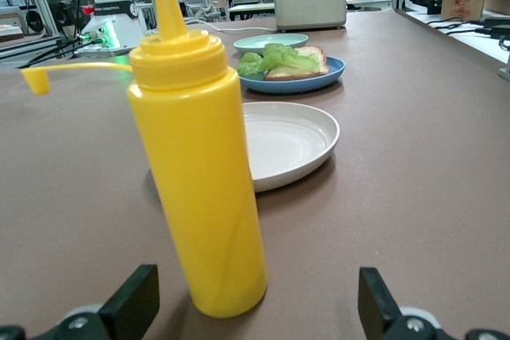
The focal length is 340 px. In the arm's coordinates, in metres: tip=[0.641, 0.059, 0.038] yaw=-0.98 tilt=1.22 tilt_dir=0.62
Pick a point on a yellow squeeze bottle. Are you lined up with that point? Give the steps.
Yellow squeeze bottle: pixel (185, 93)
Spot straight below the gripper: (271, 331)
Error right in the image: about -0.017 m
Error up in the image: about 0.004 m
Image right, in the arm's axes = (cos(yaw), sin(yaw)) = (cos(-0.98), sin(-0.98)) = (0.557, -0.830)
Image up, in the arm's axes = (-sin(yaw), cos(yaw)) = (0.830, 0.557)
Move = error right * image right + error up * image up = -0.017 * (0.557, -0.830) + 0.004 * (0.830, 0.557) = (-0.006, 0.016) m
Goal = tip + move = (0.641, 0.059) + (-0.006, 0.016) = (0.635, 0.075) m
Distance to move = sqrt((-0.006)^2 + 0.016^2) = 0.017 m
Lined up (within 0.02 m)? 0.017 < 0.02, so yes
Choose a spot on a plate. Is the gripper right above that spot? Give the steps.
Plate: pixel (293, 137)
Spot straight below the gripper: (271, 331)
Error right in the image: about 0.020 m
Error up in the image: about 0.236 m
Image right, in the arm's axes = (cos(yaw), sin(yaw)) = (cos(-0.98), sin(-0.98)) = (0.557, -0.830)
Image up, in the arm's axes = (-sin(yaw), cos(yaw)) = (0.830, 0.557)
Move = error right * image right + error up * image up = 0.020 * (0.557, -0.830) + 0.236 * (0.830, 0.557) = (0.207, 0.115) m
Goal = tip + move = (0.641, 0.059) + (0.207, 0.115) = (0.848, 0.174) m
Distance to move = sqrt(0.207^2 + 0.115^2) = 0.237 m
Lined up (within 0.02 m)? 0.237 >= 0.02, so no
